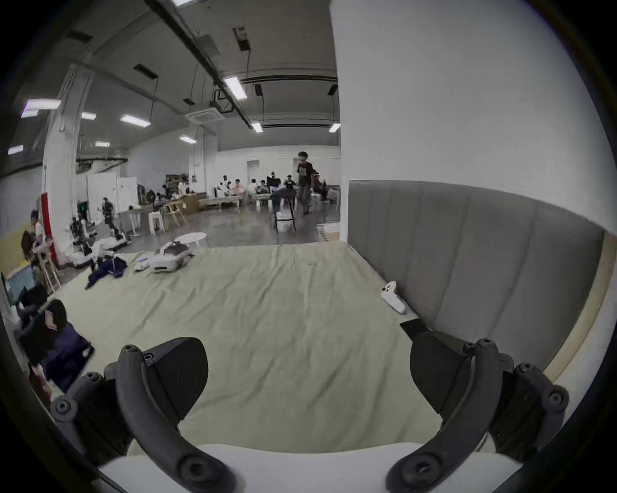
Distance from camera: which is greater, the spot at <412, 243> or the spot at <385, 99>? The spot at <385, 99>
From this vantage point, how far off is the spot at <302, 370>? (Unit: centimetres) 32.5 cm
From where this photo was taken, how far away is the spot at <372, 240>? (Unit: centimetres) 75.6 cm
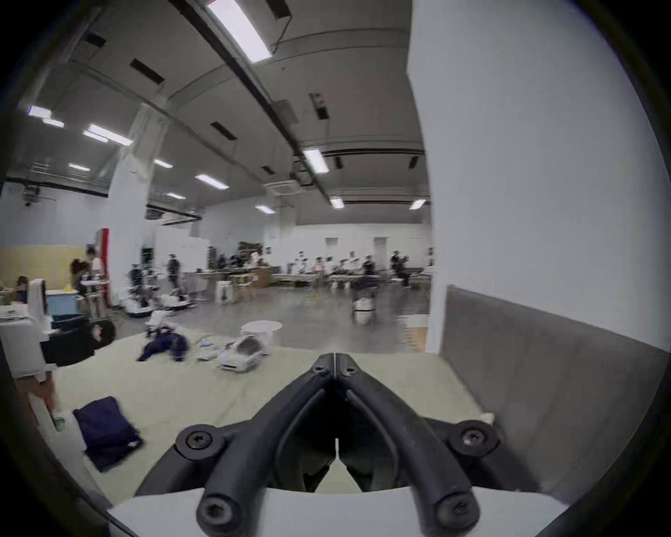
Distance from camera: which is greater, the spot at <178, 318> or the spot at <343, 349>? The spot at <178, 318>
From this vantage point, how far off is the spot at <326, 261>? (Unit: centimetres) 723.1 cm
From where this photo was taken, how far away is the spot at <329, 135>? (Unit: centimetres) 526.3 cm
